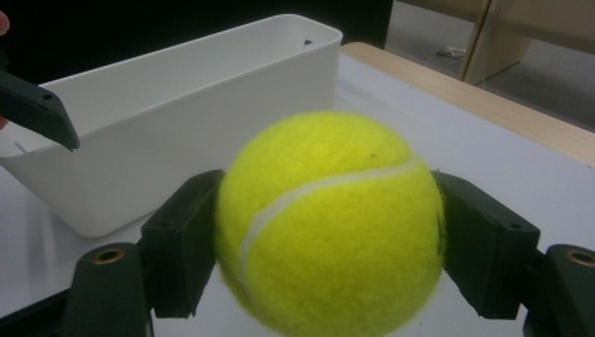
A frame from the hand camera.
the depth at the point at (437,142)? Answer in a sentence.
The point at (437,142) sits 317 millimetres from the camera.
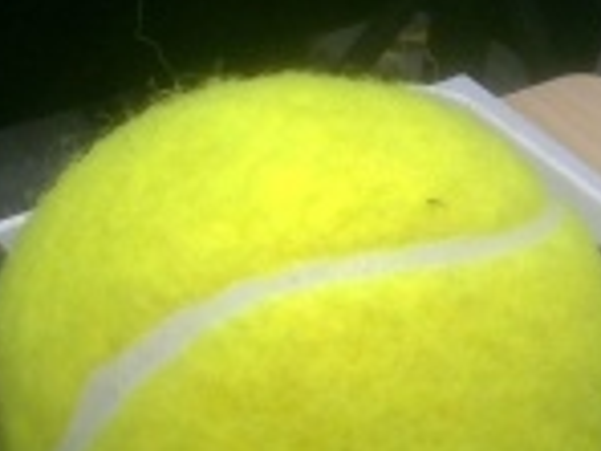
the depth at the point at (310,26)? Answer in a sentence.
The point at (310,26) sits 1434 millimetres from the camera.
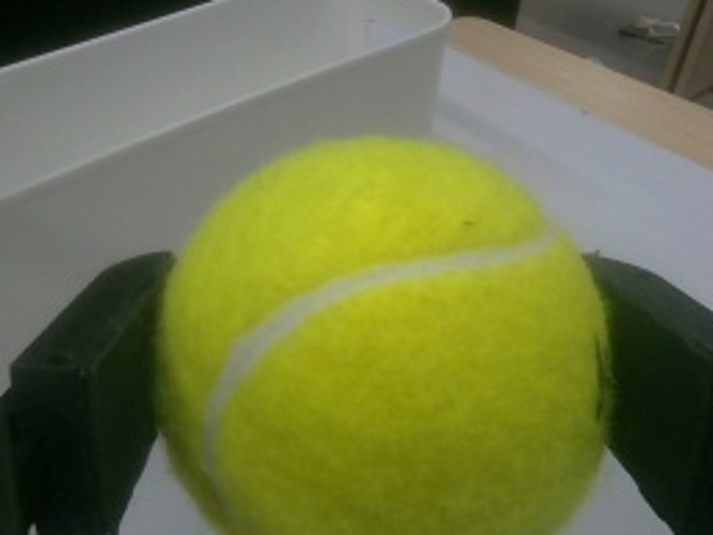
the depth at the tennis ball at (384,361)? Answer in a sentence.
The tennis ball at (384,361) sits 68 millimetres from the camera.
